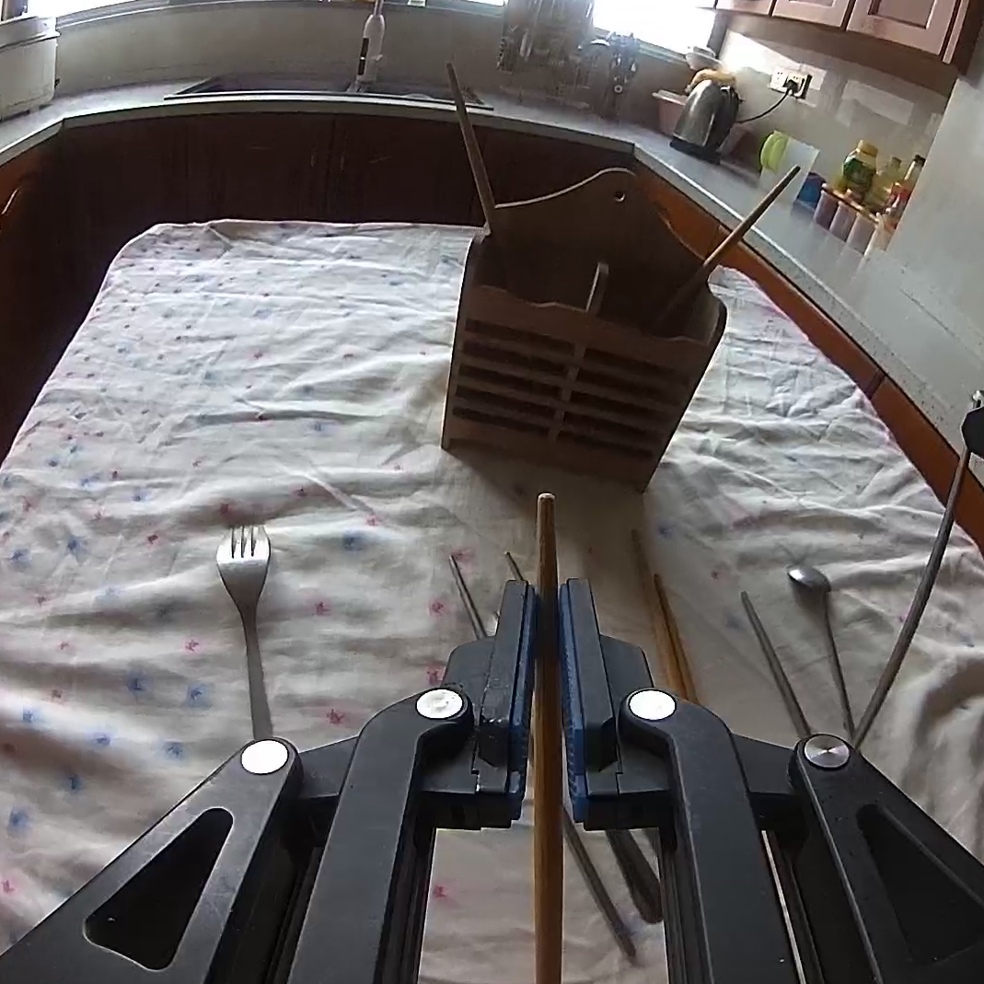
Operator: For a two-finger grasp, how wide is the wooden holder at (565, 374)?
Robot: Maybe 5.7 inches.
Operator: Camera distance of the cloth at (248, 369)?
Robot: 14.8 inches, roughly.
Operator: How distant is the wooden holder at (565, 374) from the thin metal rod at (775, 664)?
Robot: It comes to 8.3 inches.
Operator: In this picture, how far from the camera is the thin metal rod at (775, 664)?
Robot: It's roughly 11.6 inches from the lens.
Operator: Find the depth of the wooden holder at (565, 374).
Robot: Depth: 12.9 inches.
